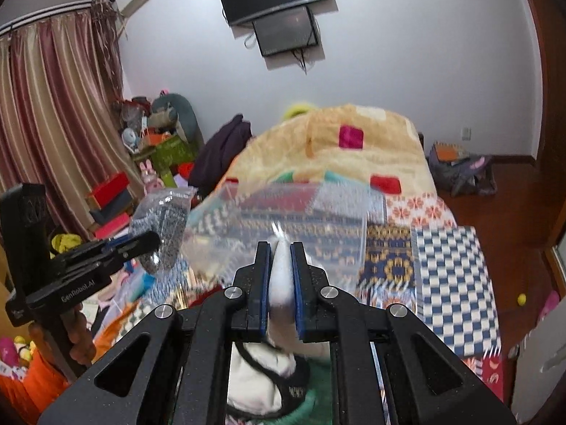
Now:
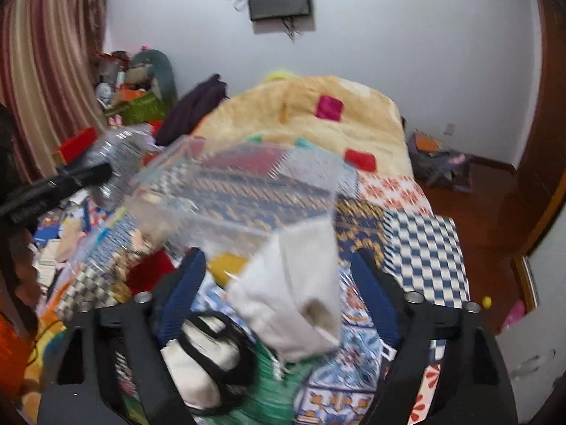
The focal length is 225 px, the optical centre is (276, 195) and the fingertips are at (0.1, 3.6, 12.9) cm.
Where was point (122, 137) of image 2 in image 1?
[163, 202]
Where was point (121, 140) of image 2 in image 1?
[162, 205]
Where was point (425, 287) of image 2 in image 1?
[451, 293]
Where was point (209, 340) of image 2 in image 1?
[269, 356]
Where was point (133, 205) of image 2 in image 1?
[183, 248]
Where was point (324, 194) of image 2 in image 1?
[357, 222]
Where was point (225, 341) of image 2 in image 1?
[285, 354]
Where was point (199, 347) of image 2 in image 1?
[260, 362]
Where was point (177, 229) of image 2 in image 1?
[229, 266]
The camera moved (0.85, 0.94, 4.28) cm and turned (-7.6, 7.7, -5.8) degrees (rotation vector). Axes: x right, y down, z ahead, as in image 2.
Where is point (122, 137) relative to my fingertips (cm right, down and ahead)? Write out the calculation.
Match in image 1: (163, 202)
Lens distortion: too large to triangulate
Depth by eye: about 17.6 cm
Right of the camera: about -15.1 cm
Down from the camera: about -5.6 cm
Offset = (right, down, depth) - fingertips = (-15.1, -5.6, 17.6) - (0.1, 3.6, 12.9) = (-15.2, -9.2, 4.7) cm
Between the fingers? no
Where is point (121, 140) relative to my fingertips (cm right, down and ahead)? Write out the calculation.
Match in image 1: (162, 205)
Lens distortion: too large to triangulate
Depth by eye: about 17.5 cm
Right of the camera: about -15.1 cm
Down from the camera: about -5.3 cm
Offset = (right, down, depth) - fingertips = (-15.1, -5.3, 17.5) - (0.1, 3.6, 12.9) = (-15.2, -8.9, 4.6) cm
Between the fingers? no
